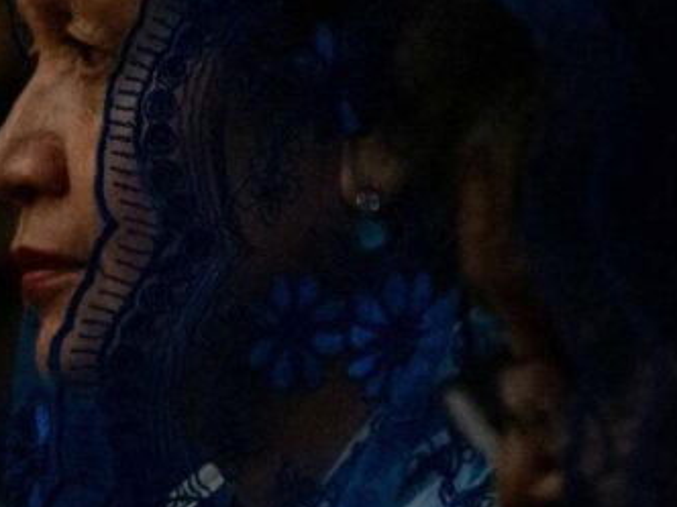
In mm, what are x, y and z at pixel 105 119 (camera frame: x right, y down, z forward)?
(-154, -89, 5009)

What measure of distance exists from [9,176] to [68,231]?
0.30 feet

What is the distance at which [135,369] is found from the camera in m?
4.97

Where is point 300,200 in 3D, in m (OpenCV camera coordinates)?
(-0.02, -0.03, 4.92)

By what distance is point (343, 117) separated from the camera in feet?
16.1

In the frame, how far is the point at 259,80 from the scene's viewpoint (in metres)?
4.95

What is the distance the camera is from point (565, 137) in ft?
12.8

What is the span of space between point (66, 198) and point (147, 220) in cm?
32

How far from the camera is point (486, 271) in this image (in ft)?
13.5

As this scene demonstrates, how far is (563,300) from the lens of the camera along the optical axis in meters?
3.89

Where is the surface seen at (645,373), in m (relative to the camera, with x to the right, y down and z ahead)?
(0.15, 0.06, 3.82)

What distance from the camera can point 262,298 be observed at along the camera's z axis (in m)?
4.91

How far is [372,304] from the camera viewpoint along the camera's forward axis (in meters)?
4.86

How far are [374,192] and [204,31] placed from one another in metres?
0.17

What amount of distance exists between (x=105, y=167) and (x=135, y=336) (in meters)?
0.12

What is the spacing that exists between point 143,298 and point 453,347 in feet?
1.22

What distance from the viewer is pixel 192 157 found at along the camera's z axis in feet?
16.2
